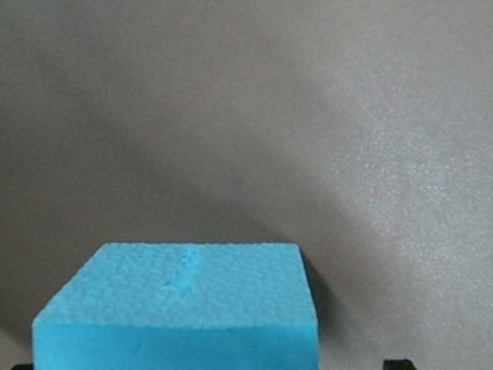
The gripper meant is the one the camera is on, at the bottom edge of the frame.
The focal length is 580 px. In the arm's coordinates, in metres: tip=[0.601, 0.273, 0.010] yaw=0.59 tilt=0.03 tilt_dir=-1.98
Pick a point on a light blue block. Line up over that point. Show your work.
Light blue block: at (176, 351)
Where the gripper would land: (215, 369)
Offset right in the image ~ -0.004 m
Offset up in the image ~ 0.026 m
Image right, in the arm's axes = (cos(yaw), sin(yaw)) = (cos(0.59), sin(0.59)) = (0.831, 0.556)
Image up, in the arm's axes = (-sin(yaw), cos(yaw)) = (-0.556, 0.831)
Move = offset right * image right + offset up * image up = -0.004 * (0.831, 0.556) + 0.026 * (-0.556, 0.831) = (-0.018, 0.019) m
Target = tip + move = (0.601, 0.273) + (-0.018, 0.019) = (0.583, 0.292) m
Length of the move = sqrt((-0.018)**2 + 0.019**2) = 0.026 m
Lined up before the move (within 0.02 m)? 0.026 >= 0.02, so no
